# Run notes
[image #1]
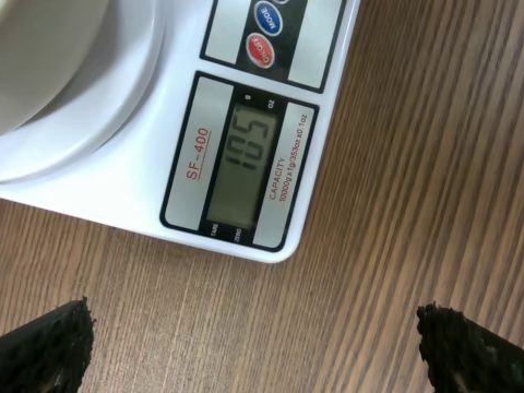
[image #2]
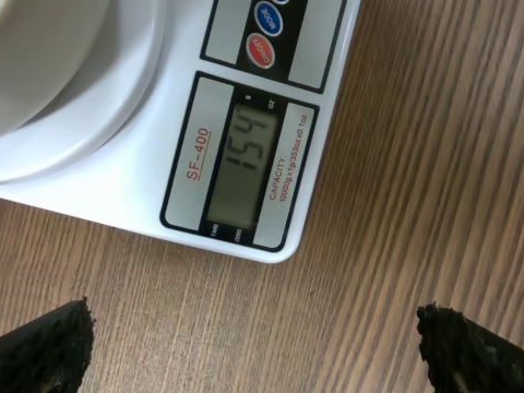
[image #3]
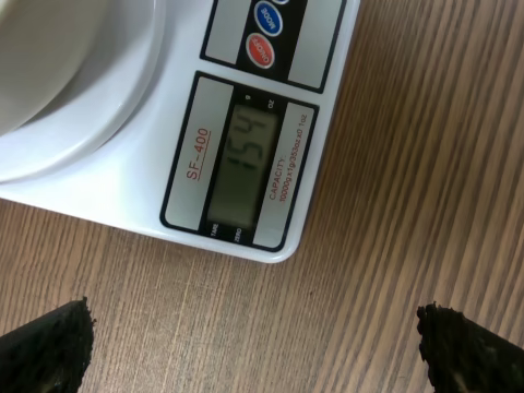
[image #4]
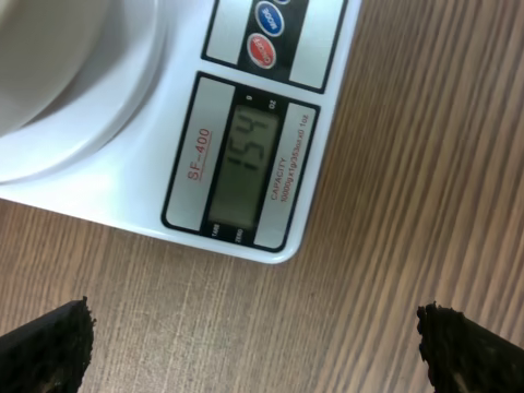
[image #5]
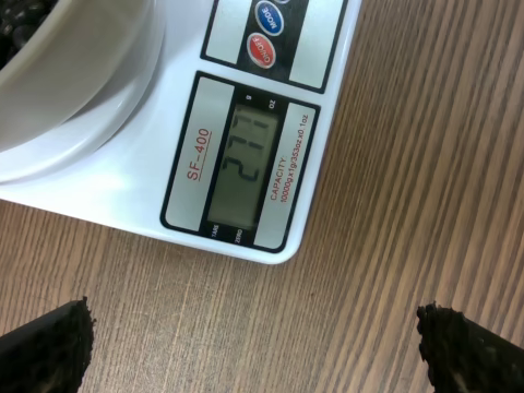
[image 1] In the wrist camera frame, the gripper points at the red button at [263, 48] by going up.
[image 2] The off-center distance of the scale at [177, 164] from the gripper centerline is 3.7 cm to the left.
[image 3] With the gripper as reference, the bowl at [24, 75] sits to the left.
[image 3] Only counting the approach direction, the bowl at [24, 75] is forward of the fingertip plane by 1.9 cm.
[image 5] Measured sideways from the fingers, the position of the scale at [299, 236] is 1.6 cm to the right.
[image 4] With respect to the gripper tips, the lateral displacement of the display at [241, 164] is 1.0 cm to the left.
